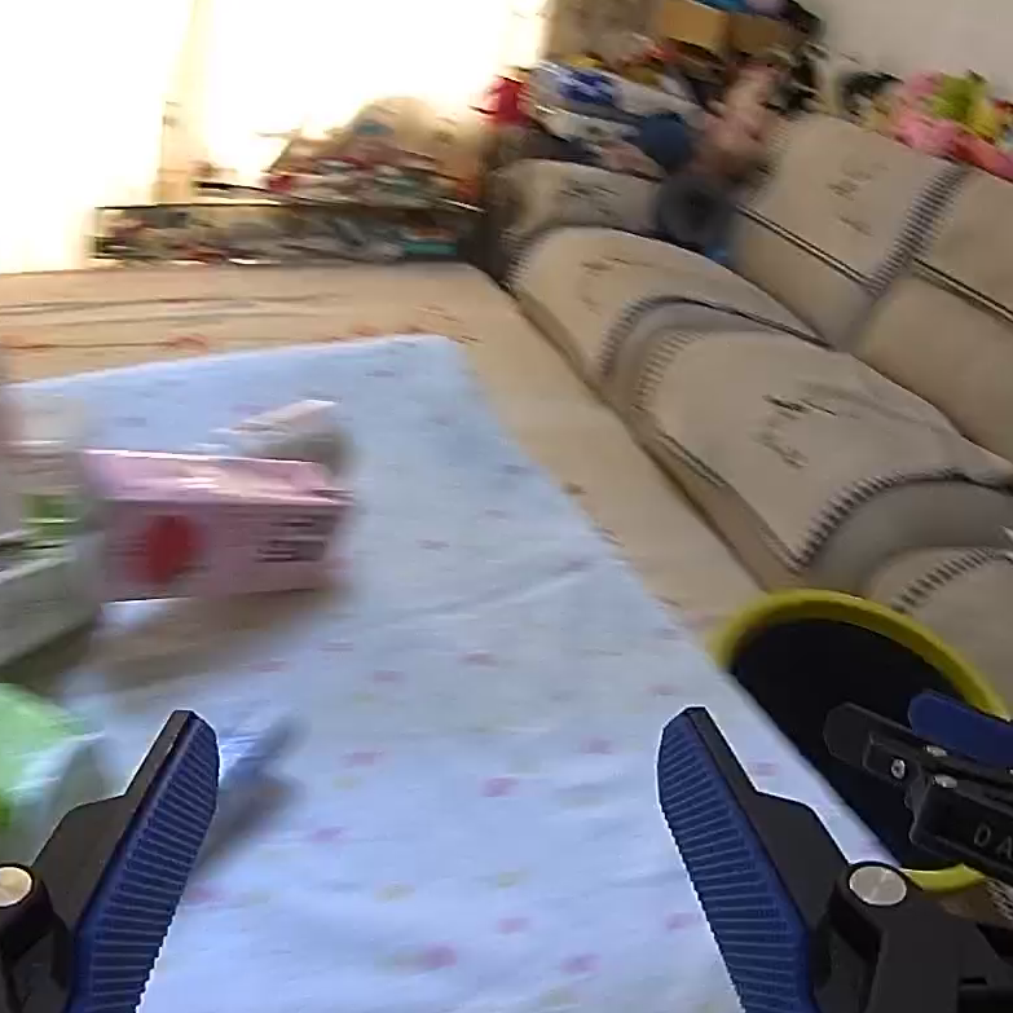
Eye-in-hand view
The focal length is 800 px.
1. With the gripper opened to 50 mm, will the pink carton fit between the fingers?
No
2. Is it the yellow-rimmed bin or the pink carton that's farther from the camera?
The yellow-rimmed bin
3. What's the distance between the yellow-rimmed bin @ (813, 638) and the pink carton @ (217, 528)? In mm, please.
404 mm
